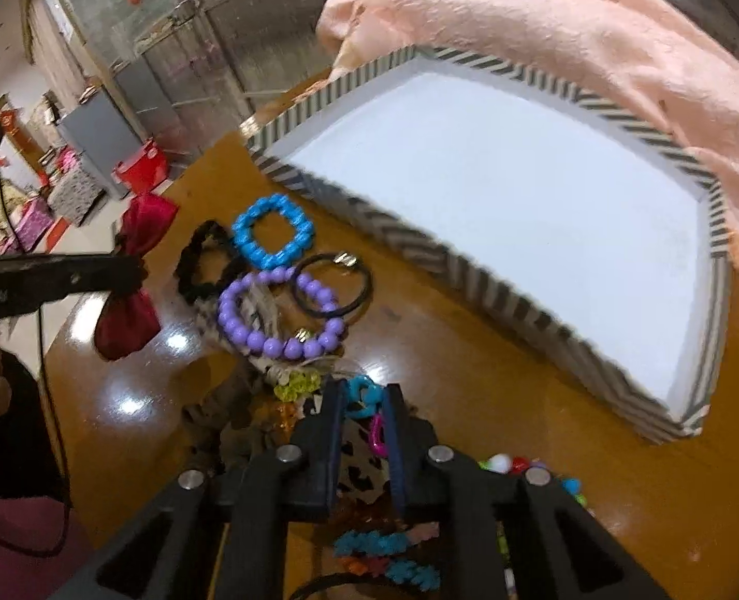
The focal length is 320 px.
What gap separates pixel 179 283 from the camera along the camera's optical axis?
0.193 meters

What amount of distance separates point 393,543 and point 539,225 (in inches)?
7.13

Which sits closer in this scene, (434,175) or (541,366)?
(541,366)

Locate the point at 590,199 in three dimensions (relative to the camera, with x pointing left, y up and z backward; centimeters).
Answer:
(-14.9, 6.9, -16.9)

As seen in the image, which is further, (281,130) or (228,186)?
(228,186)

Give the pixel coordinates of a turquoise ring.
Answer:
[363, 395]

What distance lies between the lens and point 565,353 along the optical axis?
0.115m

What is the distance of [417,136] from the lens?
0.224m

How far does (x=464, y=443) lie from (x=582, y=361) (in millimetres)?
62

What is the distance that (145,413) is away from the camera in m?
0.158

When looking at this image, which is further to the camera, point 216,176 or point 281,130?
point 216,176

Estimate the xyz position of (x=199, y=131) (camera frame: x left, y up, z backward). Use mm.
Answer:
(943, 962, -1415)

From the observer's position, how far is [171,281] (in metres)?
0.208

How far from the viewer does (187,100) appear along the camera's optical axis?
118.8 cm

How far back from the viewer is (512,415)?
0.410 ft

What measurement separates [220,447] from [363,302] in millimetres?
102

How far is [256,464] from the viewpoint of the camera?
2.75 inches

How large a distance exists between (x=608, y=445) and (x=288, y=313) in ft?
0.597

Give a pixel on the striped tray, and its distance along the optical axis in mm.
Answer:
(424,247), 144 mm
